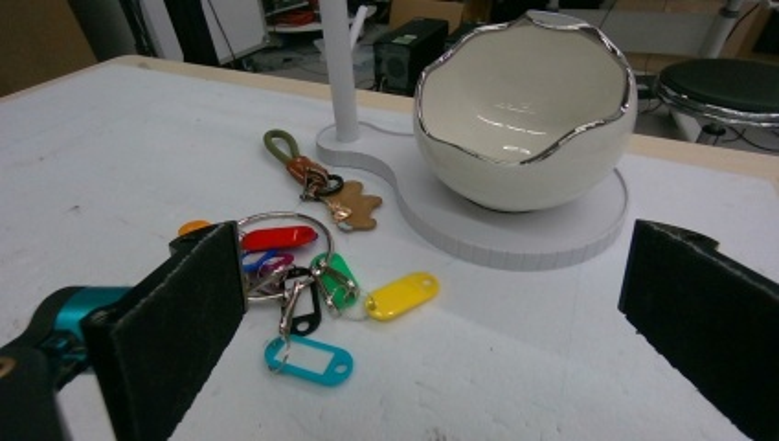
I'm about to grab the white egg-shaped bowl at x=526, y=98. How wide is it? Approx. 126 mm.
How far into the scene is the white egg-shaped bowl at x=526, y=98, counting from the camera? Approx. 291 mm.
